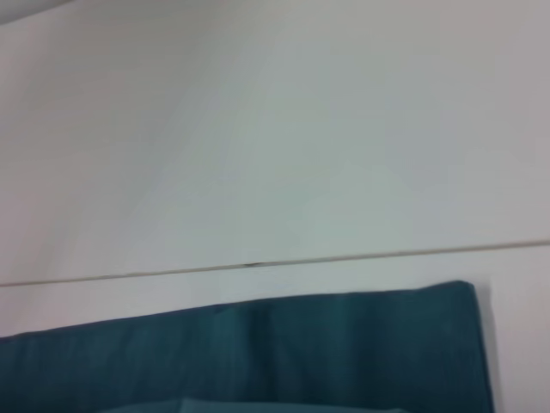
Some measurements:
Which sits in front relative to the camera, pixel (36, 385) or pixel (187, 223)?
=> Pixel (36, 385).
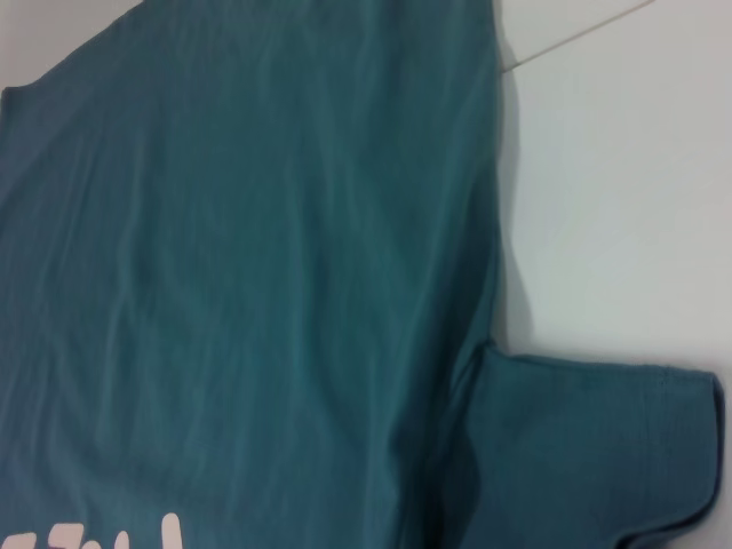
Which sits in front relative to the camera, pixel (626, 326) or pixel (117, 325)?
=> Pixel (626, 326).
